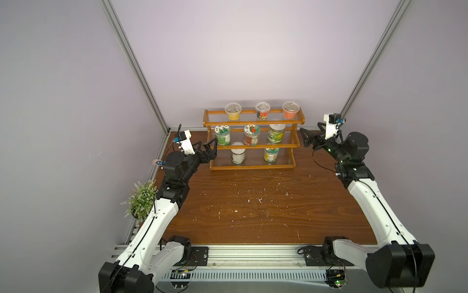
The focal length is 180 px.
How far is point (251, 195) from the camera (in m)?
0.929
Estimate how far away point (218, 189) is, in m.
0.955
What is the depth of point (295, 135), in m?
0.967
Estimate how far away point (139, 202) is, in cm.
74.4
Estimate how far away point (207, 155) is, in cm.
65.6
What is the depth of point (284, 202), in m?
0.911
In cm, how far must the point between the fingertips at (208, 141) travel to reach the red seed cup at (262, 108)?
30.5
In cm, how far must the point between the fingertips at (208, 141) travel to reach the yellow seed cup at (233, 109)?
20.8
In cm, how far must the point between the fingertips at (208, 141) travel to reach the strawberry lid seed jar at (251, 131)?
25.0
